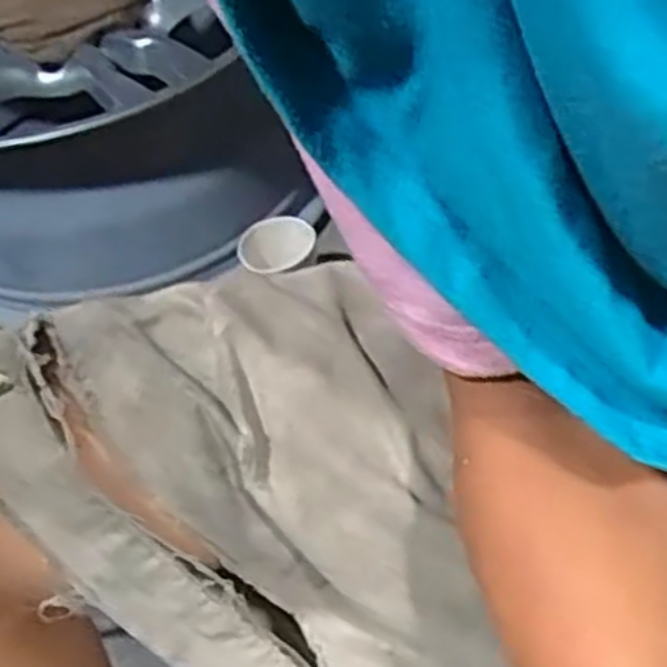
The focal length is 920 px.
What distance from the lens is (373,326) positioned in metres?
0.40

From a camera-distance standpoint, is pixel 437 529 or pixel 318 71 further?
pixel 437 529

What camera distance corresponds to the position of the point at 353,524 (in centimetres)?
36.7

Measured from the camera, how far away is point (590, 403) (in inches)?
10.23

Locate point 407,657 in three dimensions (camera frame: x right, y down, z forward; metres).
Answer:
(0.034, 0.147, 0.405)

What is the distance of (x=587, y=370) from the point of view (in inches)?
10.25

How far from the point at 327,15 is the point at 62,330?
219mm

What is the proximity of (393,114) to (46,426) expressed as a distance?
190 millimetres

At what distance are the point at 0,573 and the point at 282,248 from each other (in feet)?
1.85

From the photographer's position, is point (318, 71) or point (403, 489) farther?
point (403, 489)

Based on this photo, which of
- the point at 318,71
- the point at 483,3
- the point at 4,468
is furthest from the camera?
the point at 4,468

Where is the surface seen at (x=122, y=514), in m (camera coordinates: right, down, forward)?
(-0.083, 0.072, 0.370)

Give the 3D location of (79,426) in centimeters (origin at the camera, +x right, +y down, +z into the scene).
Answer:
(-9.8, 3.7, 36.5)

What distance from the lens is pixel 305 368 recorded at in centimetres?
38.4

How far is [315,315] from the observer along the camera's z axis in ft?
1.32

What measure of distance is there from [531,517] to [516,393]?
0.139ft

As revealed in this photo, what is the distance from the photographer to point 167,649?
0.39 metres

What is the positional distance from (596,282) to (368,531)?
173 millimetres

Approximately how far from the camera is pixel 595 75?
0.19 metres

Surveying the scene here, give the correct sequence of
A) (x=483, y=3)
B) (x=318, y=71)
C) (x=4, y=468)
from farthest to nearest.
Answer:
(x=4, y=468) → (x=318, y=71) → (x=483, y=3)

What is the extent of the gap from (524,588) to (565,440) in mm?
51

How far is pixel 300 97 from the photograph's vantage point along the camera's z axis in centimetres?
23.5

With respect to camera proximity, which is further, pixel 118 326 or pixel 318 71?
pixel 118 326
